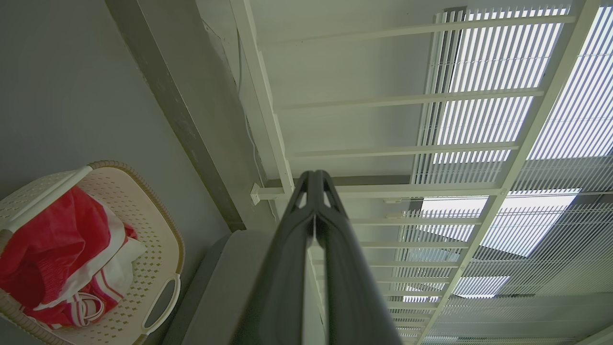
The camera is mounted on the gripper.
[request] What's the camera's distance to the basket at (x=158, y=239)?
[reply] 0.467m
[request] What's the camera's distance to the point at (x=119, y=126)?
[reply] 0.488m
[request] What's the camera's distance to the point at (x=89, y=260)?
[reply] 0.360m
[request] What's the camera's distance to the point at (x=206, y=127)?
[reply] 0.688m
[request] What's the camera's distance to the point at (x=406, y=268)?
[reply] 1.326m
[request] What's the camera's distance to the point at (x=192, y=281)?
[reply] 0.660m
